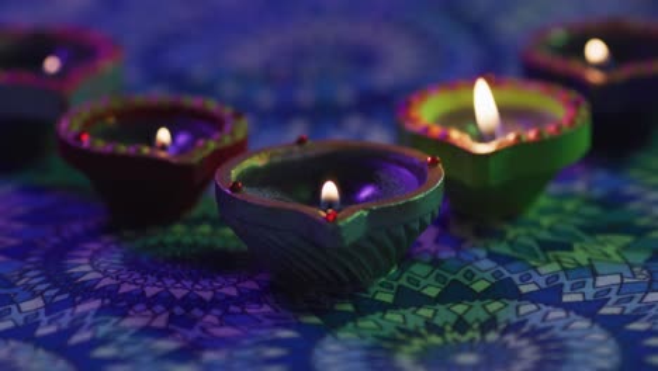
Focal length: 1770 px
Q: What depth would a depth sensor at the camera report for the decorative dotted rim near <325, 148>, in centimeters? Say it as you would aloud.
A: sixty centimetres
Q: Of the purple wax pool near <338, 170> and the point at <34, 142>, which lies nearer to the camera?
A: the purple wax pool near <338, 170>
Q: Of the point at <273, 44> and the teal clay diya near <331, 210>, which one is farther from the camera?
A: the point at <273, 44>
Q: Compare the depth of the point at <549, 284> and the point at <339, 79>; which is closer to the camera?
A: the point at <549, 284>
Q: Estimate the distance that separates the purple wax pool near <338, 170> and the small clay lamp in background near <151, 152>. Use centimeters. Say it as you would aloud.
A: six centimetres
Q: What's the distance from my viewpoint to the red glitter rim near <155, 104>, in centimeters? Say it as you would aloud.
A: sixty-six centimetres
